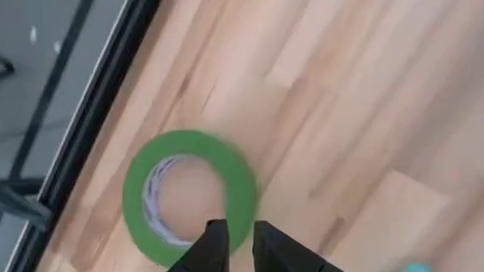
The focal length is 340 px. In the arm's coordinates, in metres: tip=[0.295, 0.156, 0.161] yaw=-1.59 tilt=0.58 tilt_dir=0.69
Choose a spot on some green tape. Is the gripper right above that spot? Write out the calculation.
Green tape: at (187, 195)
Spot straight below the gripper: (310, 219)
Error right in the picture ~ -0.109 m
Error up in the picture ~ 0.021 m
Picture right, in the arm's axes = (cos(yaw), sin(yaw)) = (cos(-1.59), sin(-1.59)) = (-0.019, -1.000)
Picture up, in the arm's axes = (-sin(yaw), cos(yaw)) = (1.000, -0.019)
Move = error right * picture right + error up * picture up = -0.109 * (-0.019, -1.000) + 0.021 * (1.000, -0.019) = (0.023, 0.109) m
Goal = tip + move = (0.295, 0.156) + (0.023, 0.109) = (0.318, 0.265) m
Length of the move = sqrt(0.023**2 + 0.109**2) = 0.111 m
Lined up (within 0.02 m)? 0.111 >= 0.02, so no
